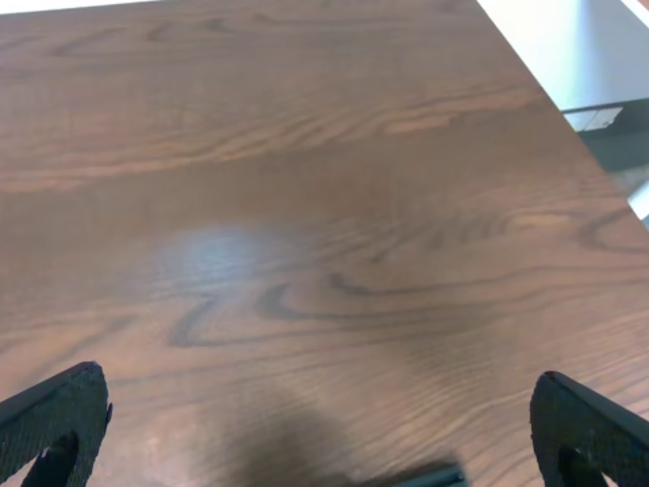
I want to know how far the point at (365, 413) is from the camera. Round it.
41 centimetres

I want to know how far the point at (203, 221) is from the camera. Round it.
49 centimetres

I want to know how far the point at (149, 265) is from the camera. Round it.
46 centimetres

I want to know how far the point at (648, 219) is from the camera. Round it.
161 centimetres

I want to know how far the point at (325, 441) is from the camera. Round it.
40 centimetres

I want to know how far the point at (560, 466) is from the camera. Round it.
9 centimetres

